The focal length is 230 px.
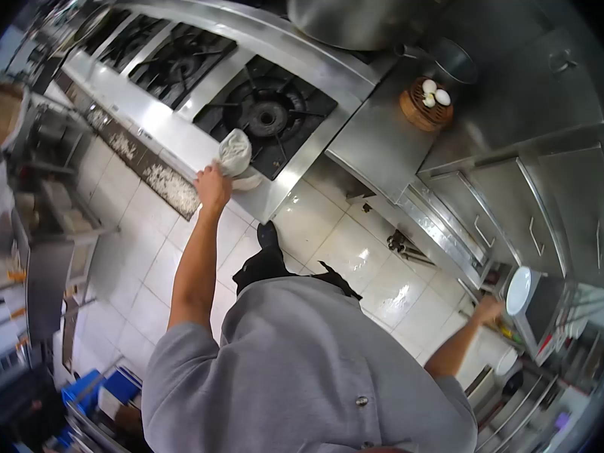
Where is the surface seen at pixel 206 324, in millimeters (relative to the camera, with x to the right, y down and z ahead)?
(-160, 162, 338)

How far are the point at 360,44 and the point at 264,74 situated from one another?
29.4 cm

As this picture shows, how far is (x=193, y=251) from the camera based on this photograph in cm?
39.9

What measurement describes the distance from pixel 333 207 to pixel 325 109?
2.606 ft

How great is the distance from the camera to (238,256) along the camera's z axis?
4.316 feet

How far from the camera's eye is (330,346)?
247mm

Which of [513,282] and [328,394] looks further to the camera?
[513,282]

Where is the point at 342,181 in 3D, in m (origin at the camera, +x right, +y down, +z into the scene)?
(0.230, -0.260, 1.303)

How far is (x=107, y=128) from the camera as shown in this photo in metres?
1.229

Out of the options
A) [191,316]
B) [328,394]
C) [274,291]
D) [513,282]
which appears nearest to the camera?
[328,394]

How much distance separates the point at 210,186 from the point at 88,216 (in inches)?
57.63

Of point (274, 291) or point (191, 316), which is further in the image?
point (274, 291)

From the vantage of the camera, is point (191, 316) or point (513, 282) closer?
point (191, 316)

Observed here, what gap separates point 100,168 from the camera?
1187 mm

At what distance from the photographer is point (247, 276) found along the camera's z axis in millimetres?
601

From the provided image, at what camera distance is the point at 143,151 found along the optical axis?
128.0cm

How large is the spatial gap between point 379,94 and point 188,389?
28.68 inches

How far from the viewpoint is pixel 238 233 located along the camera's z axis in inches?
52.66

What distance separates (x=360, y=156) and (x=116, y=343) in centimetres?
215.9

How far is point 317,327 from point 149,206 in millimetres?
1425

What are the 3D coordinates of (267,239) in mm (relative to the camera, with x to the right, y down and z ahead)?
(-195, 75, 1296)

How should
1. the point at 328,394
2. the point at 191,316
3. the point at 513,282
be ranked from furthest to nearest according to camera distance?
the point at 513,282
the point at 191,316
the point at 328,394

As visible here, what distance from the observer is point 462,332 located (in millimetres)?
421
